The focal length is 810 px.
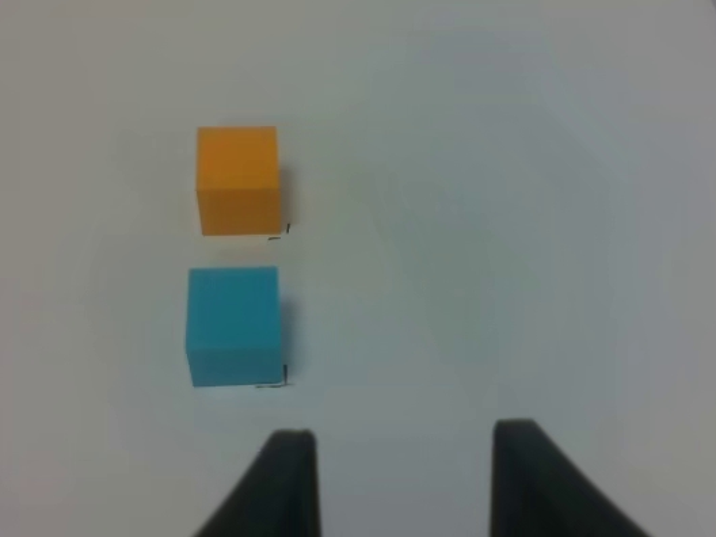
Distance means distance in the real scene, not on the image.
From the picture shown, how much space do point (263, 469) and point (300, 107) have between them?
15.87 inches

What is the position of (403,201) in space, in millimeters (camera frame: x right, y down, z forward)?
(25, -37, 450)

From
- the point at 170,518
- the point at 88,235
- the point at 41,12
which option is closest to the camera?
the point at 170,518

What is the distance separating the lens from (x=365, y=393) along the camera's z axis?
0.382 m

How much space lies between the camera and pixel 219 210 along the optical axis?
41.0 centimetres

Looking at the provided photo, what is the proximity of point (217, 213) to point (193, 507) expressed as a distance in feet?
0.469

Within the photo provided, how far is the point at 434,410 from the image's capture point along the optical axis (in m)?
0.379

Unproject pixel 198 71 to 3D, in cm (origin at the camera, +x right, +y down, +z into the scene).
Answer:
(-9.7, -12.0, 50.0)

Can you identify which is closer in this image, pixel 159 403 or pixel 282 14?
pixel 159 403

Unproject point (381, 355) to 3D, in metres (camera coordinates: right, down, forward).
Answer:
(0.011, 0.042, 0.394)

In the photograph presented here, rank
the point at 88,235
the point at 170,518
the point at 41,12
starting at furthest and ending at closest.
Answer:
the point at 41,12, the point at 88,235, the point at 170,518

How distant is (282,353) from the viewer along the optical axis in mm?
393

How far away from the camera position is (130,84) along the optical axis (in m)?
0.490

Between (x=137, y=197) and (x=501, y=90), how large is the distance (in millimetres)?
227

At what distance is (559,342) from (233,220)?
0.174 meters

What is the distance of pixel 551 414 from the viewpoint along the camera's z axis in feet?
1.248

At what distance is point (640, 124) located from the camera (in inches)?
19.37

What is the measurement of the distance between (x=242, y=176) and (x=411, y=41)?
0.186 metres

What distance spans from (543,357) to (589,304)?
4.2 centimetres

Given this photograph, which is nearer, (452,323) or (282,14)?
(452,323)

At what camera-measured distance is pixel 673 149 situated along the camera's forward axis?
48.1 cm

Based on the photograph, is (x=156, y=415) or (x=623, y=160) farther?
(x=623, y=160)

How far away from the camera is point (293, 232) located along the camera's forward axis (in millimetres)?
433
